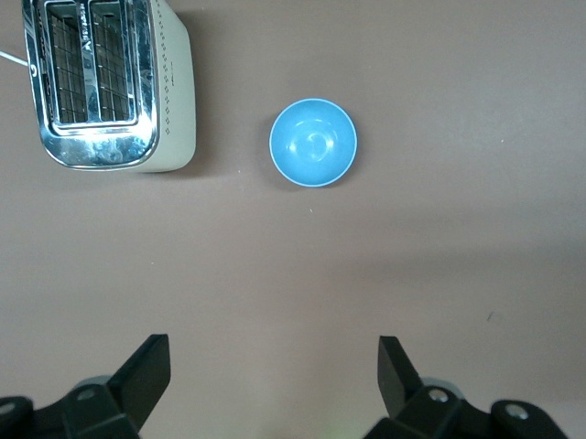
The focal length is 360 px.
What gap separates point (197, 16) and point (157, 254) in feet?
1.352

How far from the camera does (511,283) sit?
0.628 m

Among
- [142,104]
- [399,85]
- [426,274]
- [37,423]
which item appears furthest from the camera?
[426,274]

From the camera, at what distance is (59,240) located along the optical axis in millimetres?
638

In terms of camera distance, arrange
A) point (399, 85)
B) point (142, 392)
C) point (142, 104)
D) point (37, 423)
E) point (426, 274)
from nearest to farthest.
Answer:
point (37, 423) → point (142, 392) → point (142, 104) → point (399, 85) → point (426, 274)

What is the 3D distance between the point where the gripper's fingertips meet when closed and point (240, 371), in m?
0.551

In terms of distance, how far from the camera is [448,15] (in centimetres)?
57.5

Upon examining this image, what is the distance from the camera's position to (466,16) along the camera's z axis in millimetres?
574

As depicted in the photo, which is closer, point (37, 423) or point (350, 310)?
point (37, 423)

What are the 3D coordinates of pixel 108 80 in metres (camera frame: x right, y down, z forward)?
(-0.240, -0.183, 0.451)

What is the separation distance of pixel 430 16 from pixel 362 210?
0.338m

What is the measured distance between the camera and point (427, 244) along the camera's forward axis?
62.3cm

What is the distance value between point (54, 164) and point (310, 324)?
538 millimetres

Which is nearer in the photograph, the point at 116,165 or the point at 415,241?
the point at 116,165

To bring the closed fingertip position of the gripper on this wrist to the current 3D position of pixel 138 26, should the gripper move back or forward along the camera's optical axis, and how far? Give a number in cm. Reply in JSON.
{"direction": "forward", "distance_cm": 25.7}

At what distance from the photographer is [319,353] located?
65.3 centimetres

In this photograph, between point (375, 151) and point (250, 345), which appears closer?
point (375, 151)

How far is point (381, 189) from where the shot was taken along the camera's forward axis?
615 millimetres

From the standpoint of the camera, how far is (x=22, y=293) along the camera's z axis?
2.140 feet

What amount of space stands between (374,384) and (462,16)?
65.7cm

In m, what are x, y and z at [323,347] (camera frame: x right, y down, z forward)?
(0.051, 0.229, 0.652)

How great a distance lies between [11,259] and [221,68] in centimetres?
51.6

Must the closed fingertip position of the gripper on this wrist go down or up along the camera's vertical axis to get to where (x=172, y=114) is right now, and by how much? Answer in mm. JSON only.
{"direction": "up", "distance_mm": 210}

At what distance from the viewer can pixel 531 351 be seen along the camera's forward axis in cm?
64.3

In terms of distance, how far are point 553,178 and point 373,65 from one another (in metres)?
0.365

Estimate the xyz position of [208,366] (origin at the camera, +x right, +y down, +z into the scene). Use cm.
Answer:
(-16.4, 26.8, 66.2)

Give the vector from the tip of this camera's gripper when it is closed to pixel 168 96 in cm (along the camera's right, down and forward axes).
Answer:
(-15.9, -23.2, 30.7)
